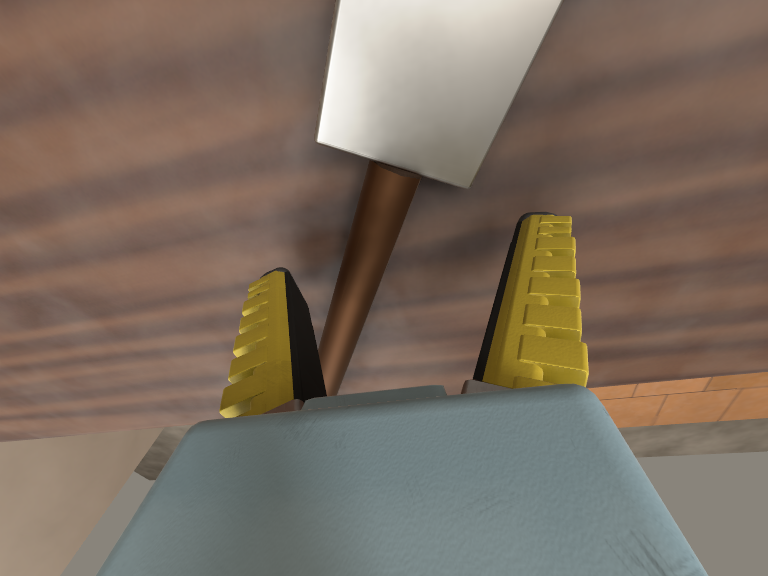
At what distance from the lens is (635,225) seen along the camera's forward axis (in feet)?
0.46

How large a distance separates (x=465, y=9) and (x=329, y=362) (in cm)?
17.5

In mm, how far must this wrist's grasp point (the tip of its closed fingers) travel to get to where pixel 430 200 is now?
37

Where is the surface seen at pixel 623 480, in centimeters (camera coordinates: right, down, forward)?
(2.9, 2.3, 3.4)

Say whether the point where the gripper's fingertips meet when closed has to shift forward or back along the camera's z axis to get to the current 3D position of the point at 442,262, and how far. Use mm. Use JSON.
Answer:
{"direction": "forward", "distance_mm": 20}

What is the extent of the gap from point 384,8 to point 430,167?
0.168ft

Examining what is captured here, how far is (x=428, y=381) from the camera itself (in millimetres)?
223

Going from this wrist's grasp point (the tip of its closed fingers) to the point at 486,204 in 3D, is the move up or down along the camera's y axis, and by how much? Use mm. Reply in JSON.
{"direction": "up", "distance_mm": 31}

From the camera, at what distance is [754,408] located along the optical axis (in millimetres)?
1414

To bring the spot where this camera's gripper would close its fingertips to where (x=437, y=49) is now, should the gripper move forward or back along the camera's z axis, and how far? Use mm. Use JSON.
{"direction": "back", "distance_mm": 45}

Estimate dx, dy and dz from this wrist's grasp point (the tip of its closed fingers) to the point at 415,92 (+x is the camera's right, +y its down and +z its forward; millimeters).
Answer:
(4, -60, -39)

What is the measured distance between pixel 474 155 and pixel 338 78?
6.0 centimetres

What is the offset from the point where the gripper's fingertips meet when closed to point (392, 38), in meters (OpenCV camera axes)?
(-0.005, -0.070, -0.049)

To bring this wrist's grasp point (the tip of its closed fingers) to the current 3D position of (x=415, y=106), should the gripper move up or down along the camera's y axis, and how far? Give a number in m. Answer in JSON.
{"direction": "up", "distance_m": 0.057}

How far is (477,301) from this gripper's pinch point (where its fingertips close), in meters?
0.06

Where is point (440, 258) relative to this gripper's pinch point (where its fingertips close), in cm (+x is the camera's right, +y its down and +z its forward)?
(2.4, -0.6, 1.9)

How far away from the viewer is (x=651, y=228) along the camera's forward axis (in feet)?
0.46

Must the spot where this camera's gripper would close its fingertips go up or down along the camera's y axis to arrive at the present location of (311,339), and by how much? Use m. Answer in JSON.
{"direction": "down", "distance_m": 0.032}

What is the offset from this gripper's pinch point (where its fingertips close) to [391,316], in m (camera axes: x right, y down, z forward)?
(-0.003, 0.029, 0.046)

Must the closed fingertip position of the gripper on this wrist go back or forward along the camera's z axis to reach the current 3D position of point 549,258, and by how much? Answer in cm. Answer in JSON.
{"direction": "back", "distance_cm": 5.1}
